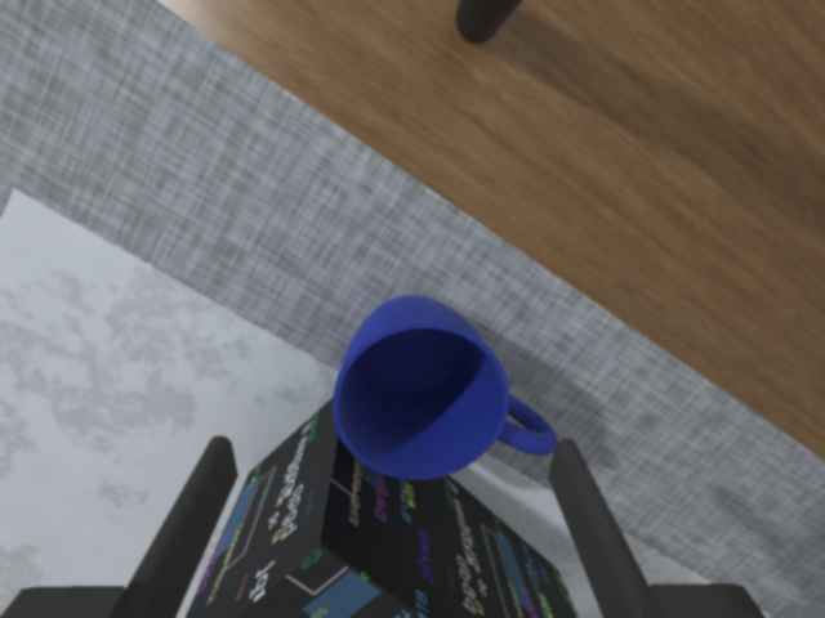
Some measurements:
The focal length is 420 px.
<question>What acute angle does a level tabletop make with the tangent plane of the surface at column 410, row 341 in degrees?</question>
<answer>0 degrees</answer>
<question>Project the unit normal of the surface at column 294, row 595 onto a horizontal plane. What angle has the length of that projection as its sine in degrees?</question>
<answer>0 degrees</answer>
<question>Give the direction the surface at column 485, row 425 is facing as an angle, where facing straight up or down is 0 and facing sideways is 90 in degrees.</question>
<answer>88 degrees</answer>
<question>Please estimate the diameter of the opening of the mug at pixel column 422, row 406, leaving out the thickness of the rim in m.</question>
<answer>0.07 m</answer>
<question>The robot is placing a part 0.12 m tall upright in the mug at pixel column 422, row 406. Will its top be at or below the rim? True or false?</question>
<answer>false</answer>
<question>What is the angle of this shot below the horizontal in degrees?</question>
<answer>72 degrees</answer>
